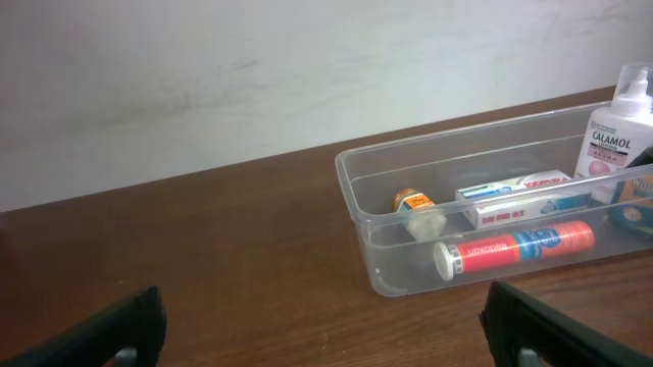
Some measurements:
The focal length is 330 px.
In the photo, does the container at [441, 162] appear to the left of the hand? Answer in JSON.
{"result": false}

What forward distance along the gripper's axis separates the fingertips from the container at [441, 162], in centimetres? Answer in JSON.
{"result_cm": 27.1}

